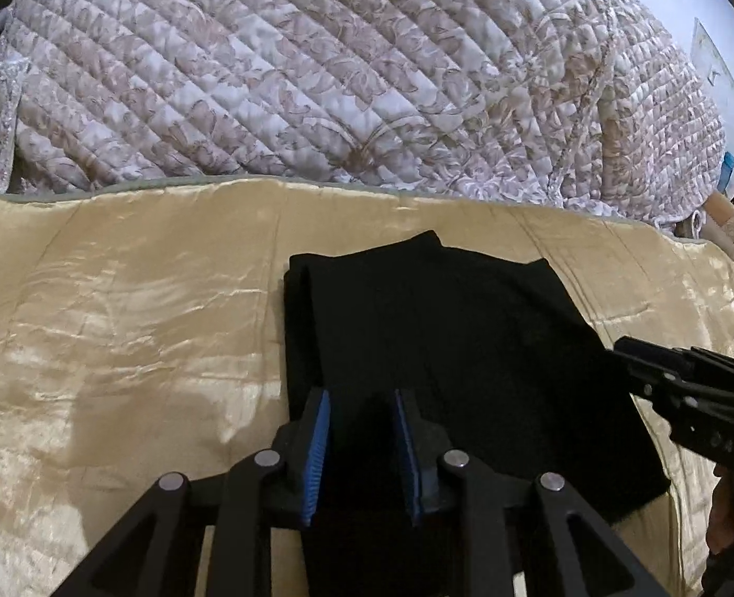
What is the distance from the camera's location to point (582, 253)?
286 mm

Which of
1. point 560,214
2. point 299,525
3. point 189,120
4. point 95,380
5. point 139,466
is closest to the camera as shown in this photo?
point 299,525

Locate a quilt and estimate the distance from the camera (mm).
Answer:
(312, 68), 263 mm

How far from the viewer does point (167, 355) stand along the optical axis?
0.514 feet

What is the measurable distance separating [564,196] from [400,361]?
453mm

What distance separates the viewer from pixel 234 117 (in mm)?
269

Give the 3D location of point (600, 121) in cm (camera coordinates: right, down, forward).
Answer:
(33.3, -25.5, 31.6)

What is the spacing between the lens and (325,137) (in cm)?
29.9

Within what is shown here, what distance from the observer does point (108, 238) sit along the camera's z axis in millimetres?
209

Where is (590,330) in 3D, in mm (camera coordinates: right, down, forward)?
(150, 20, 178)

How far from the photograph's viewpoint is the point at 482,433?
0.415 ft

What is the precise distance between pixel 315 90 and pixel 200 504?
339 mm

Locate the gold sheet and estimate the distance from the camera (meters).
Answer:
[102,319], 0.167 meters

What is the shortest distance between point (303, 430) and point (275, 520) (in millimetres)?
32

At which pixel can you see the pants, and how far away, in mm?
(448,351), 154 mm

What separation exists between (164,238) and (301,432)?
218mm

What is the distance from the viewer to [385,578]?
87 mm

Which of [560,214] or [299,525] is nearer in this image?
[299,525]

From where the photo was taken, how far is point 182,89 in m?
0.238

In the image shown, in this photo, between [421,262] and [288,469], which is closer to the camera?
[288,469]
